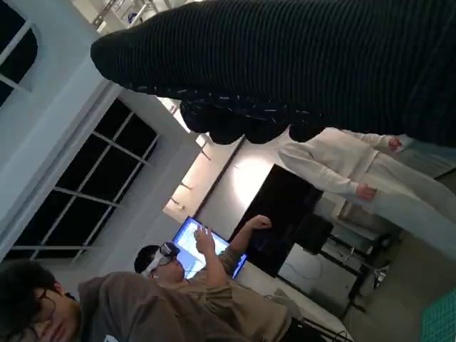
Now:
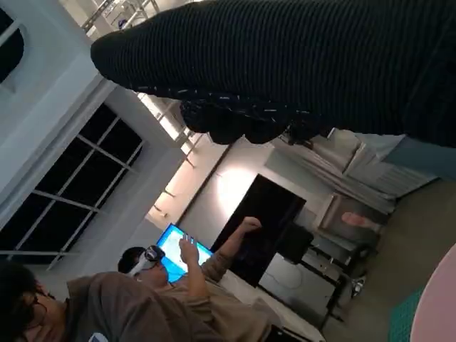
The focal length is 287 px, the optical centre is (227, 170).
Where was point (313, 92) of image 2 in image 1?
on the gripper
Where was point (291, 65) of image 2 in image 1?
on the gripper
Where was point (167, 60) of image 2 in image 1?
on the gripper
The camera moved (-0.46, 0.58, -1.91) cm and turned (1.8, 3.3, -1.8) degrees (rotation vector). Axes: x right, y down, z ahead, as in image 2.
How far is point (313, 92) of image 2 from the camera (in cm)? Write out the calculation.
Match in image 1: it moves with the camera, so can't triangulate
Estimated depth ~ 6.4 cm
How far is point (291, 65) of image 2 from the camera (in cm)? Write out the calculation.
Match in image 1: it moves with the camera, so can't triangulate
Estimated depth ~ 6.3 cm
